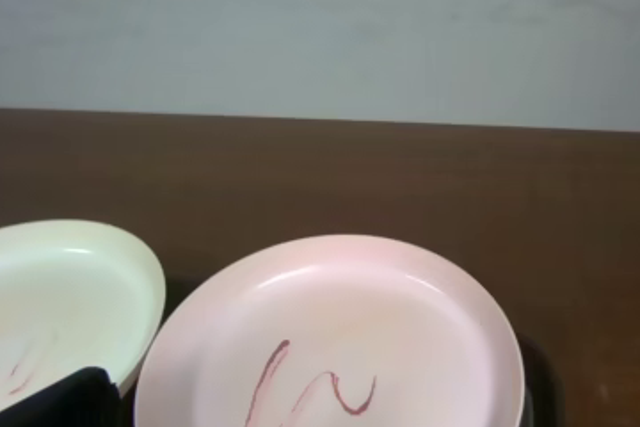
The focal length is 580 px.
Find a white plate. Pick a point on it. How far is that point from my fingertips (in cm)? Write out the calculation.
Where the fingertips would meet: at (388, 400), depth ≈ 9.5 cm
White plate: at (333, 379), depth ≈ 29.2 cm
Ahead = object depth - fingertip depth = 29.2 - 9.5 = 19.7 cm
Right of the fingertips ≈ -2.8 cm
Down from the fingertips ≈ 6.2 cm
Straight-line distance = √(ahead² + right² + down²) = √(19.7² + (-2.8)² + 6.2²) = 20.8 cm
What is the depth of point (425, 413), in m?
0.274
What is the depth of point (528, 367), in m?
0.313
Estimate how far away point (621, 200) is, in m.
0.462
